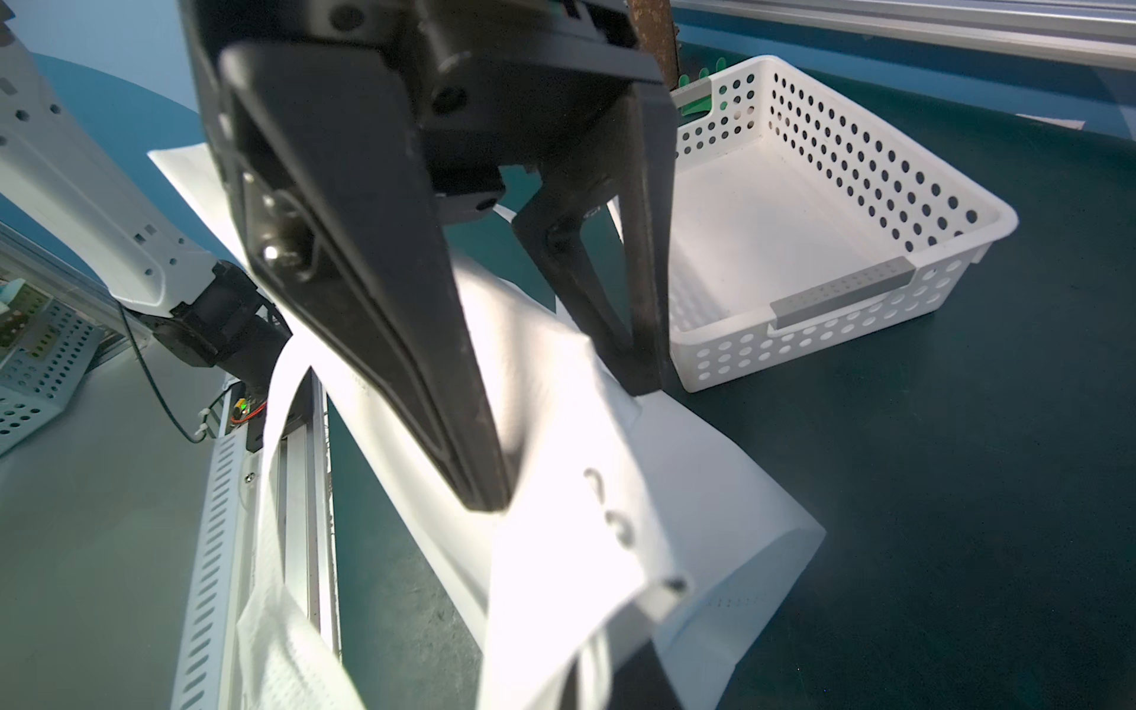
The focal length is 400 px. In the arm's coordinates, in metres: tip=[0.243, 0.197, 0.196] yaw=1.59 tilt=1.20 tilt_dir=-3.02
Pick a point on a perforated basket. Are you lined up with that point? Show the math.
Perforated basket: at (1007, 221)
Spot straight below the gripper: (657, 652)
Offset right in the image: about 0.239 m
Offset up in the image: about 0.177 m
Image right, in the arm's axes = (cos(yaw), sin(yaw)) = (cos(1.59), sin(1.59)) = (-0.019, 1.000)
Image up, in the arm's axes = (-sin(yaw), cos(yaw)) = (-1.000, -0.019)
Move = offset right * image right + offset up * image up = 0.239 * (-0.019, 1.000) + 0.177 * (-1.000, -0.019) = (-0.182, 0.236) m
Goal = tip + move = (0.243, 0.197) + (-0.182, 0.236) = (0.061, 0.433) m
Distance to move = sqrt((-0.182)^2 + 0.236^2) = 0.298 m
Lined up (within 0.02 m)? 0.298 >= 0.02, so no
